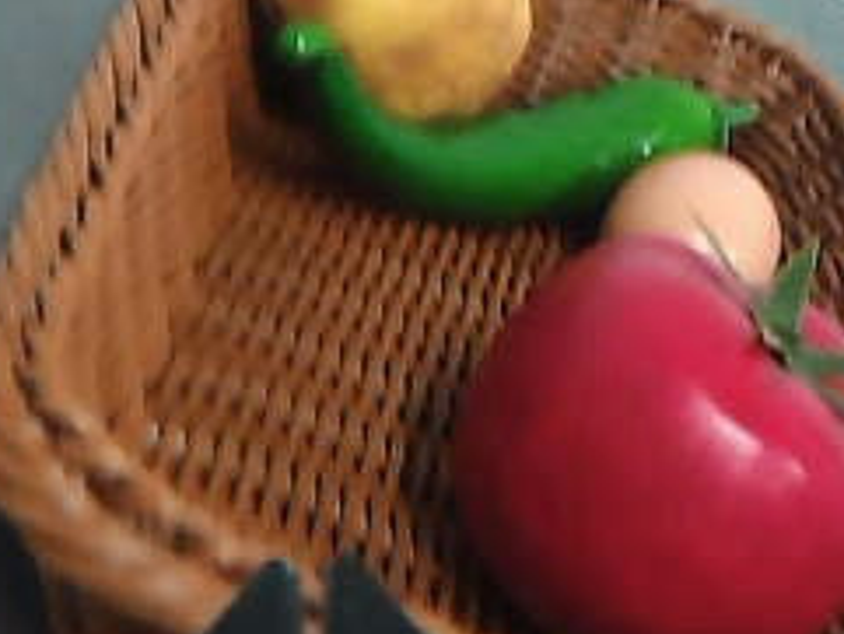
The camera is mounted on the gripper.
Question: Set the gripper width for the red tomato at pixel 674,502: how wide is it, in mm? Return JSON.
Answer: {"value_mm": 73}

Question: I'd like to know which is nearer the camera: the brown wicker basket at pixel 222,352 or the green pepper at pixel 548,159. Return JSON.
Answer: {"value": "brown wicker basket"}

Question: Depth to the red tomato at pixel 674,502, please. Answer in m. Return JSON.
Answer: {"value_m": 0.257}

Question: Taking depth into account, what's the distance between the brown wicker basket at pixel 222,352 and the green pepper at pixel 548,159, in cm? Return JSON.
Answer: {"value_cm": 11.3}

